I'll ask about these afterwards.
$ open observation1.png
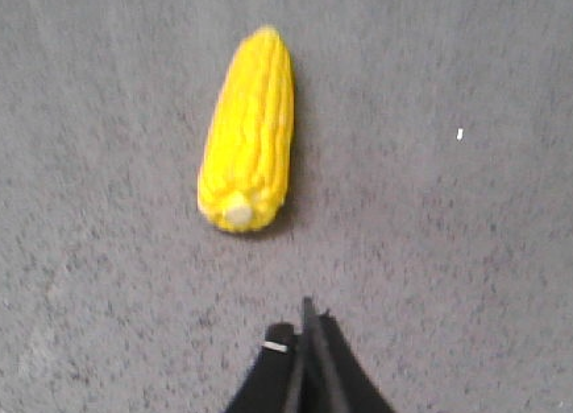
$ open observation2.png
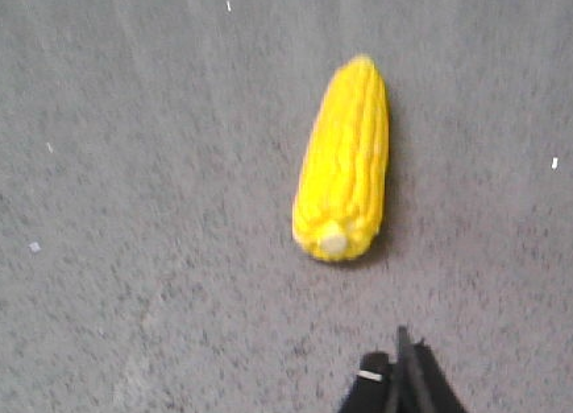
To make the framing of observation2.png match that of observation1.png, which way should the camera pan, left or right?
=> right
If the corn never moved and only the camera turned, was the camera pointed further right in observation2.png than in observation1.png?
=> no
